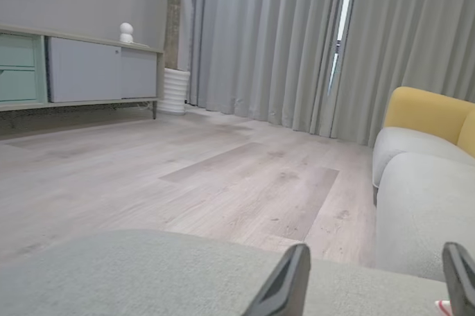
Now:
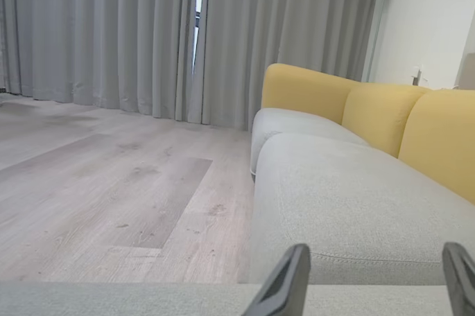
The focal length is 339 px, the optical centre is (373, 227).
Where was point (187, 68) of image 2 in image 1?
[324, 89]
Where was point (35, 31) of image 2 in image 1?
[213, 56]
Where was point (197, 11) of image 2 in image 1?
[338, 39]
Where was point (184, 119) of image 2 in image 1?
[316, 133]
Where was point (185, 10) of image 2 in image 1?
[329, 39]
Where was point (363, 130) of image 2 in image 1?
out of view
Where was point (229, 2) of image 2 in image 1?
[366, 31]
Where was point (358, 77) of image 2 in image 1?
out of view
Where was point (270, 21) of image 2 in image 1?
[400, 47]
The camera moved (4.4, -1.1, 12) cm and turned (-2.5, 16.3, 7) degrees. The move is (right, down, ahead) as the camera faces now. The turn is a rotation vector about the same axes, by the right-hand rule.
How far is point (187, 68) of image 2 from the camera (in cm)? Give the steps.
In image 1: (324, 89)
Lens distortion: small
With the camera's turn undone = (324, 89) rotated by (2.5, -16.3, -7) degrees = (196, 71)
Disparity in x = 196 - 187 = 9 px, too small to triangulate
Depth by eye ≈ 294.4 cm
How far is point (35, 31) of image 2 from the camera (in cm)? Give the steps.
In image 1: (213, 56)
Lens distortion: too large to triangulate
Depth by eye ≈ 248.5 cm
